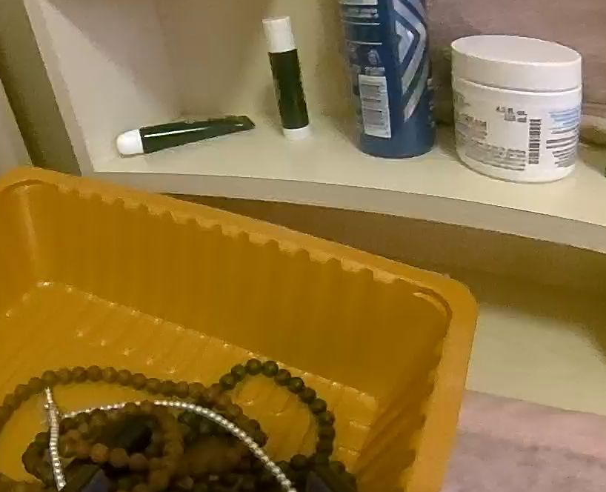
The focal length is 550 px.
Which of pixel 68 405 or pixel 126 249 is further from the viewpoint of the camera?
pixel 126 249

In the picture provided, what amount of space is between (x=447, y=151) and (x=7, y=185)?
0.239 metres

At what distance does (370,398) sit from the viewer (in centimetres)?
26.7

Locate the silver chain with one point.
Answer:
(241, 435)

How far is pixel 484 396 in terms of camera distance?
10.33 inches

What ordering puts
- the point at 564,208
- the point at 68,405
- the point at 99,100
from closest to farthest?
the point at 564,208
the point at 68,405
the point at 99,100

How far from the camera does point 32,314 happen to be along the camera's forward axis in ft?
0.962

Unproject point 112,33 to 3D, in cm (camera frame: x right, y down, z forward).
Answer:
(-11.2, -13.7, 31.6)

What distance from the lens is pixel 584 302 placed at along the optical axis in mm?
319

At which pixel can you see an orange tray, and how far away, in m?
[132,248], 0.286 m

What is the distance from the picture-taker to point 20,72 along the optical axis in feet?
1.386

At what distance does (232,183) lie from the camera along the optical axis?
0.287 m

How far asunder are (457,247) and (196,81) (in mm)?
205

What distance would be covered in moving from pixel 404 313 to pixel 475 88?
0.351 ft

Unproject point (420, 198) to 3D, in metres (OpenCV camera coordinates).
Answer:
(0.053, -0.022, 0.246)

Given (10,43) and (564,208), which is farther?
(10,43)

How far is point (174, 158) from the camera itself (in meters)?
0.316

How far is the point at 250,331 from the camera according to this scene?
28.2 centimetres

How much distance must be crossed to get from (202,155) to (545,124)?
0.188m
